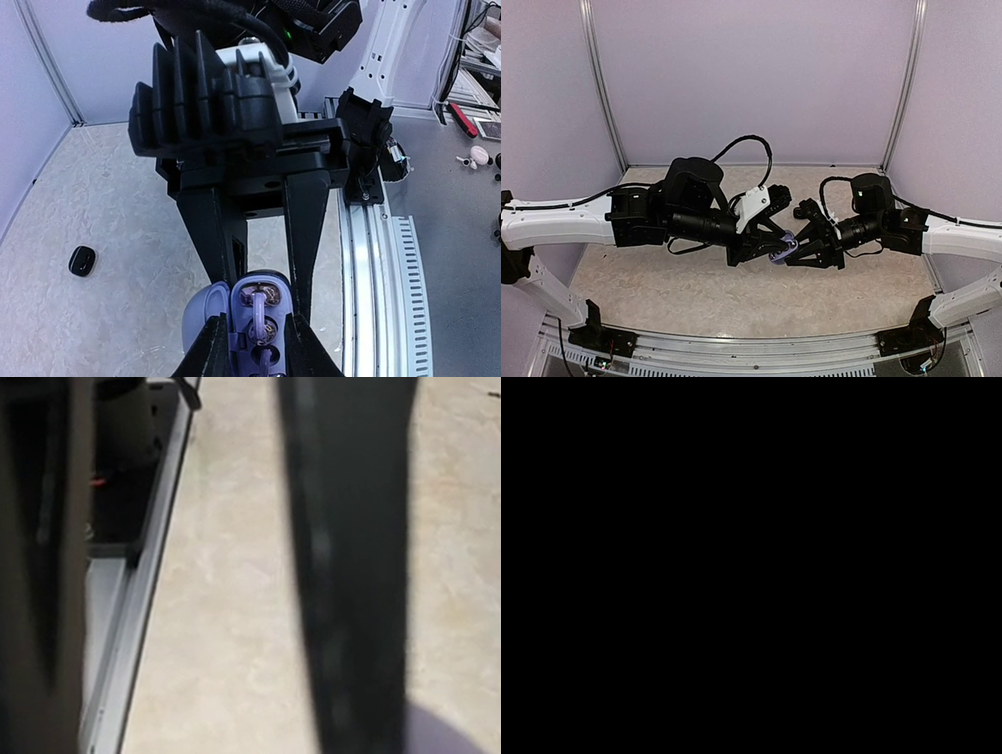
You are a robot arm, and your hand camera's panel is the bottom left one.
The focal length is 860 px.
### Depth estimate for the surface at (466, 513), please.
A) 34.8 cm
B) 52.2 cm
B

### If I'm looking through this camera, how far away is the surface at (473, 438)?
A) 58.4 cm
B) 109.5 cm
A

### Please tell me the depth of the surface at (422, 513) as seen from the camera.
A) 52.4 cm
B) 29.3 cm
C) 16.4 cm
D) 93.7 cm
A

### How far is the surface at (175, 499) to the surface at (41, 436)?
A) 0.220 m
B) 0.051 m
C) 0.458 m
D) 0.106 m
C

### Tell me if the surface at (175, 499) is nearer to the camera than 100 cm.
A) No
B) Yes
B

